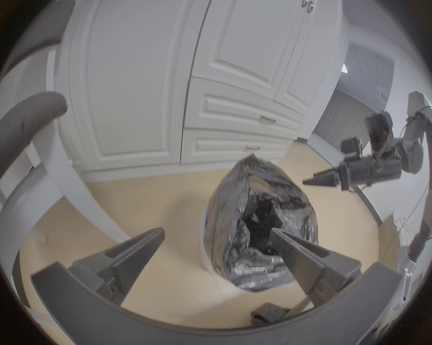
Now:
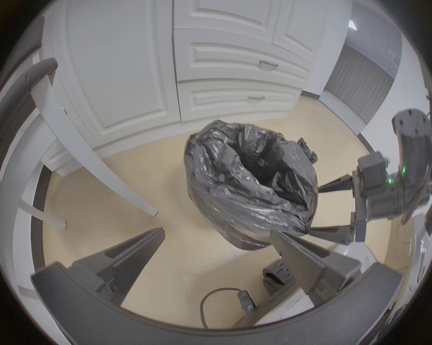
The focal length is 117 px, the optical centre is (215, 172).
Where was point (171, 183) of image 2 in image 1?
[164, 225]
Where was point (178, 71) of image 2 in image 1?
[187, 118]
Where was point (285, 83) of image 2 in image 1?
[279, 135]
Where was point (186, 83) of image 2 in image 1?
[192, 130]
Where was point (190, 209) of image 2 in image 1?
[182, 254]
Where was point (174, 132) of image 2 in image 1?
[171, 171]
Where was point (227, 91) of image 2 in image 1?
[227, 141]
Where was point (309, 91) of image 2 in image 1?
[298, 136]
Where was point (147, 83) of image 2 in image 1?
[155, 123]
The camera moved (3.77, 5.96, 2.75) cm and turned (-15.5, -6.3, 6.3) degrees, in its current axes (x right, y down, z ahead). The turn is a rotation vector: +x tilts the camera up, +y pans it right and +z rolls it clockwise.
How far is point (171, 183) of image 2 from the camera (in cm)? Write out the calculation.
In image 1: (164, 225)
Lens distortion: too large to triangulate
Estimated depth ≈ 42.4 cm
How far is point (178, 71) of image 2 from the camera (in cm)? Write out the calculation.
In image 1: (187, 118)
Lens distortion: too large to triangulate
Estimated depth ≈ 31.0 cm
